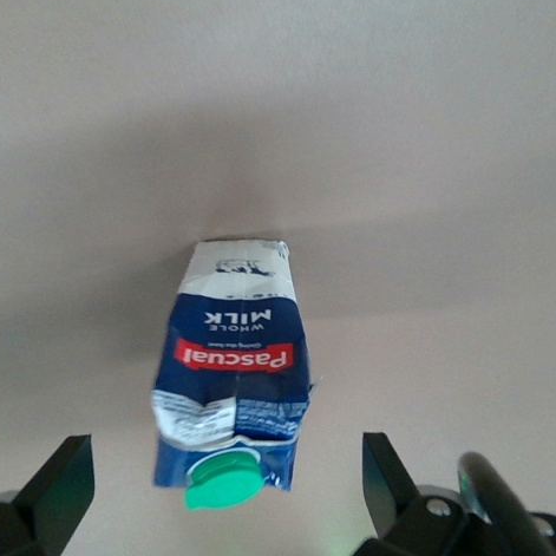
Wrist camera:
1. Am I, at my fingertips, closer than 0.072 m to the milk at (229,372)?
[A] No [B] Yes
B
